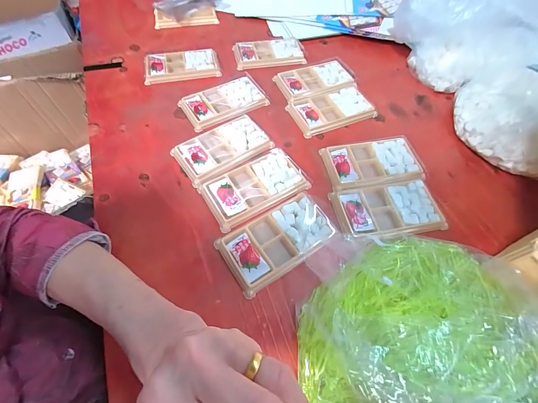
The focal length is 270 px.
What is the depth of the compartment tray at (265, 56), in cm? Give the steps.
Opposite edges: (235, 56), (303, 50)
Real span ≈ 13.5 cm
Span in pixels = √((303 − 235)² + (56 − 50)²) = 68 px
Distance from the camera = focal length × real span ÷ span in pixels = 270 × 13.5 ÷ 68 = 53.6 cm
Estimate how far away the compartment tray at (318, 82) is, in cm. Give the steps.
Opposite edges: (279, 89), (349, 71)
Real span ≈ 13.2 cm
Span in pixels = √((349 − 279)² + (89 − 71)²) = 72 px
Distance from the camera = focal length × real span ÷ span in pixels = 270 × 13.2 ÷ 72 = 49.5 cm
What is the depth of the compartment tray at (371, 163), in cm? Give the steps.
Opposite edges: (326, 169), (416, 156)
Real span ≈ 13.3 cm
Span in pixels = √((416 − 326)² + (169 − 156)²) = 91 px
Distance from the camera = focal length × real span ÷ span in pixels = 270 × 13.3 ÷ 91 = 39.5 cm
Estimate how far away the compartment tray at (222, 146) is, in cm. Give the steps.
Opposite edges: (182, 169), (260, 127)
Real span ≈ 13.1 cm
Span in pixels = √((260 − 182)² + (169 − 127)²) = 89 px
Distance from the camera = focal length × real span ÷ span in pixels = 270 × 13.1 ÷ 89 = 39.7 cm
